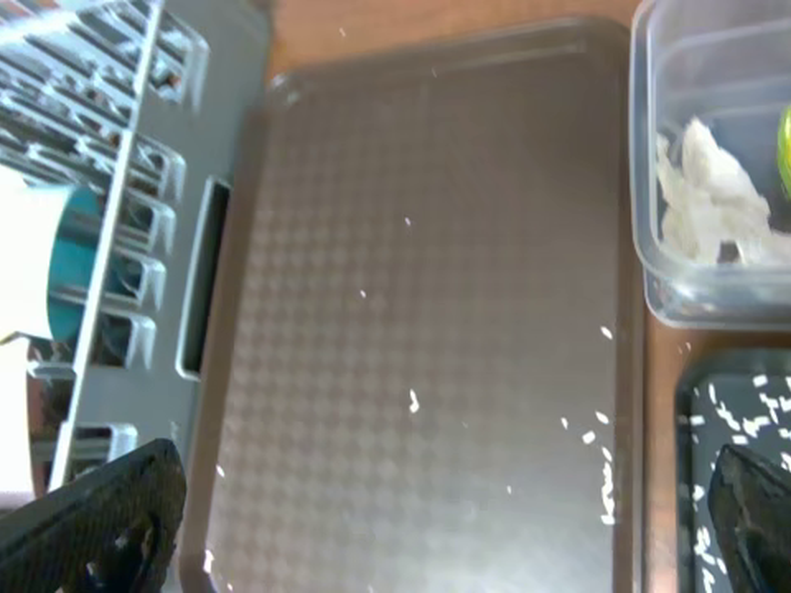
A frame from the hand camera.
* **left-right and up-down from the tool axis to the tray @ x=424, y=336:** Left by 12 mm, then down by 96 mm.
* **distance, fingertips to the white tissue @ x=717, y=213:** 244 mm.
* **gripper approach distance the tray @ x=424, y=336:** 229 mm.
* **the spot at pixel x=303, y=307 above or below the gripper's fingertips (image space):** Above.
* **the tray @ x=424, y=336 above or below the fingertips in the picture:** Above.
